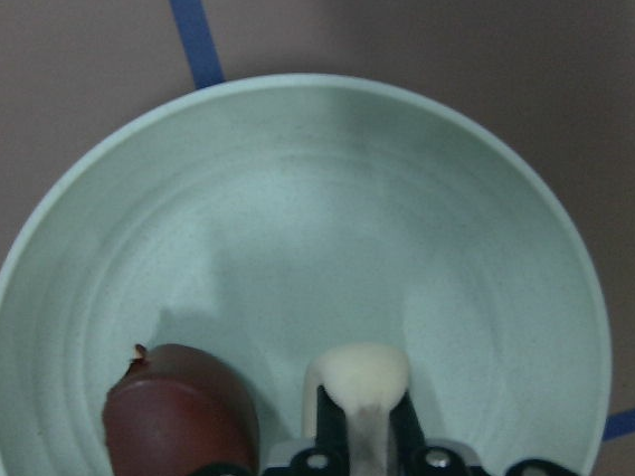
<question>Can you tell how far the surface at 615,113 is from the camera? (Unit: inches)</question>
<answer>7.1</answer>
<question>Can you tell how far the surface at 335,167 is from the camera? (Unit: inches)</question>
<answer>6.8</answer>
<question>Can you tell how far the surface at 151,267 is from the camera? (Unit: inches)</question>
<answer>6.9</answer>
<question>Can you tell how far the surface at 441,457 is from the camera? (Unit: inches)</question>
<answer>4.5</answer>
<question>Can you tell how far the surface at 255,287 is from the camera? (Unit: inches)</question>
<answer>7.1</answer>
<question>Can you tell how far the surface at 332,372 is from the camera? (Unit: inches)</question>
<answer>6.3</answer>
